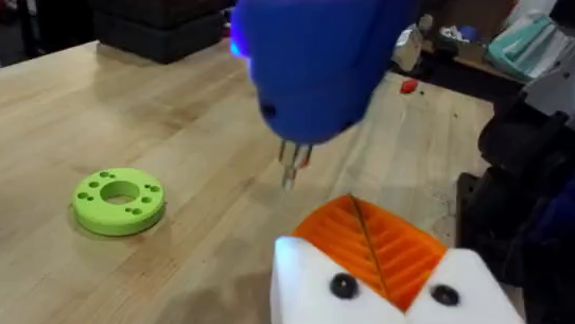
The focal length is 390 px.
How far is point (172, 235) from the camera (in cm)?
38.5
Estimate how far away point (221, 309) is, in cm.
32.7
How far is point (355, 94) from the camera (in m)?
0.117
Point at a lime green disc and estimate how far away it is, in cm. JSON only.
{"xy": [118, 198], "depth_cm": 41.0}
